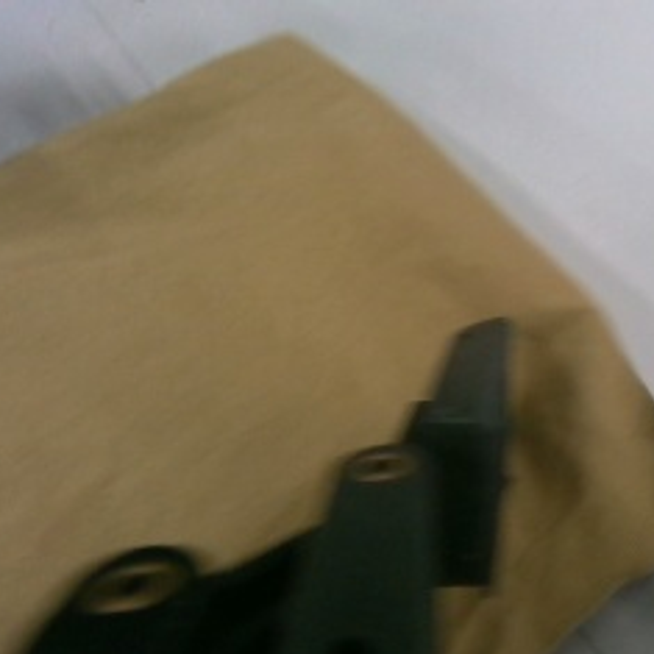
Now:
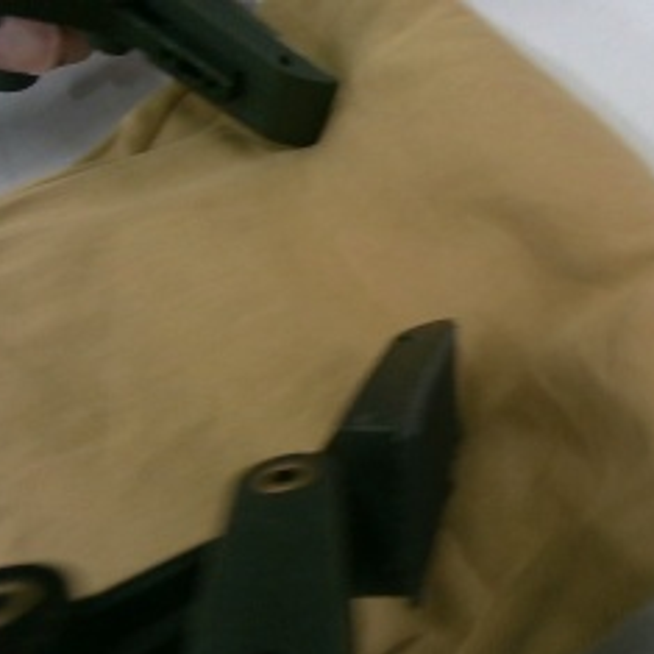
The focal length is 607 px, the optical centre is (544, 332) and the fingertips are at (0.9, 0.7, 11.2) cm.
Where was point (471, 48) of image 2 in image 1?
[392, 133]
